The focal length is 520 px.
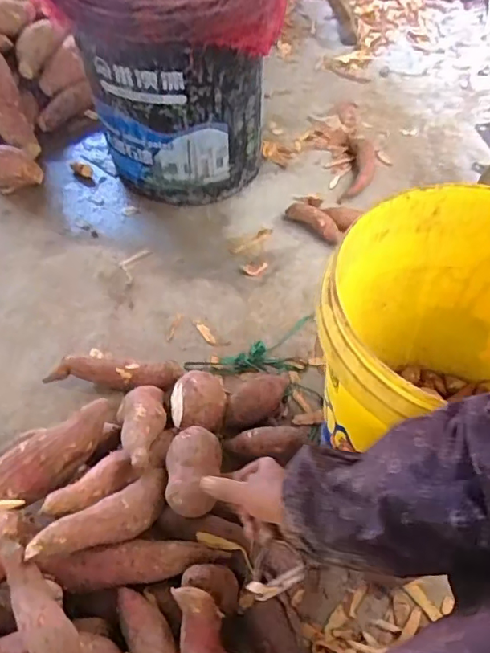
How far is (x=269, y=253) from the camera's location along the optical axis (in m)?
1.051

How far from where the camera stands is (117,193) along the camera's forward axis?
114.9 cm

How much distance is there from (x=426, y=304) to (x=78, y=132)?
3.006 ft

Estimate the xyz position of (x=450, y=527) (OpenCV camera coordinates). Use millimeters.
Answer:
(140, 138, 318)

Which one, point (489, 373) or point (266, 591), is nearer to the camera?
point (266, 591)

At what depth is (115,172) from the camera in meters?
1.202

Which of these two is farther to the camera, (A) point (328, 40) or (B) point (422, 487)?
(A) point (328, 40)

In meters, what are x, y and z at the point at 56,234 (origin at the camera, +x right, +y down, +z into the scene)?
(-0.348, -0.149, 1.078)

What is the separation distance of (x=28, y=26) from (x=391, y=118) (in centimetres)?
81.0

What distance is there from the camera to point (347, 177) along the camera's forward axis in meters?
1.160

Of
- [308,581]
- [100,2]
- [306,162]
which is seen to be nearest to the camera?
[308,581]

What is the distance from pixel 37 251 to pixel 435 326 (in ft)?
2.406

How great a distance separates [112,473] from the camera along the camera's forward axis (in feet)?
2.008

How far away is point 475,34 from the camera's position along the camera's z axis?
1.574 m

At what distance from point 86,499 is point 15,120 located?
2.903ft

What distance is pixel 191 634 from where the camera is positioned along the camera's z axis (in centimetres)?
47.6

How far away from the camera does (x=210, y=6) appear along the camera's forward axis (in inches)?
34.10

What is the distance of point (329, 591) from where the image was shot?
0.600 m

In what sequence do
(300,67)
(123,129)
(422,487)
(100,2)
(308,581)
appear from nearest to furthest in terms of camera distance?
(422,487) < (308,581) < (100,2) < (123,129) < (300,67)

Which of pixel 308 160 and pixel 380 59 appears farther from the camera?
pixel 380 59

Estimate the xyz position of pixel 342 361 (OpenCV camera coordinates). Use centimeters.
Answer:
(9.2, 3.9, 47.5)

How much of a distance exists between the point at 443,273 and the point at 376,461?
13.58 inches

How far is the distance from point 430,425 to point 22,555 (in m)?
0.398
